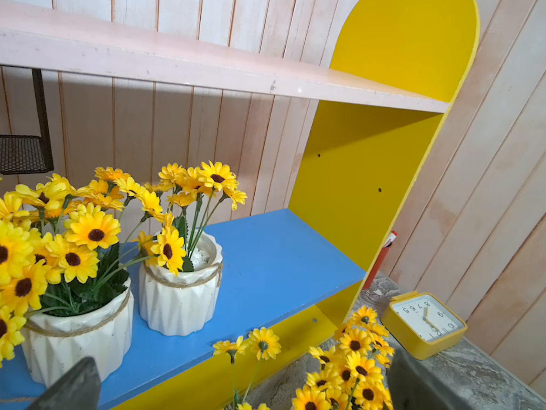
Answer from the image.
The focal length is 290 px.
Please identify whether the twine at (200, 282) or the blue board at (287, 270) is closer to the gripper's fingertips.
The twine

in the photo, which way should the gripper shift sideways to get out of the way of the sunflower pot at (177, 300)?
Right

Which way, closer to the camera or farther from it, must the sunflower pot at (177, 300) be carried to arrive at the blue board at (287, 270)?
Farther

